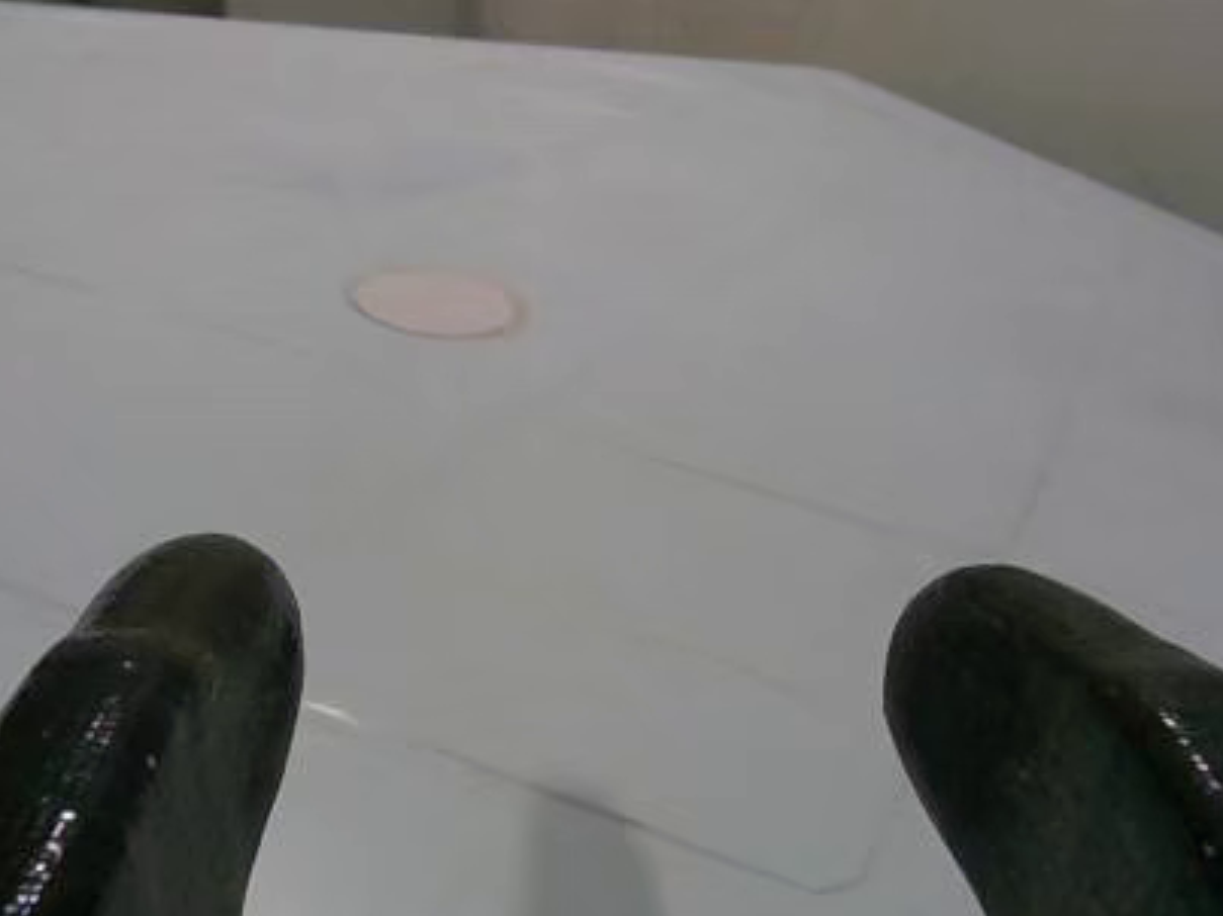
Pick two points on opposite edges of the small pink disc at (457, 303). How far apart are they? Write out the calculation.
Actual size ≈ 5.8 cm
Edge pixels: (350, 303), (523, 303)
Apparent size = 523 - 350 = 173 px
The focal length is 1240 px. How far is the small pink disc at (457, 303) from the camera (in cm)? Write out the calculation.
Distance from the camera = focal length · actual size / apparent size = 1240 · 5.8 / 173 = 41.6 cm
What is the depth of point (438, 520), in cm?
28.6
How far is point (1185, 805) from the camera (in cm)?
6.7
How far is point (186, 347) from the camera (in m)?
0.345
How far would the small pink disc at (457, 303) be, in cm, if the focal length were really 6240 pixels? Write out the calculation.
Distance from the camera = focal length · actual size / apparent size = 6240 · 5.8 / 173 = 209.2 cm
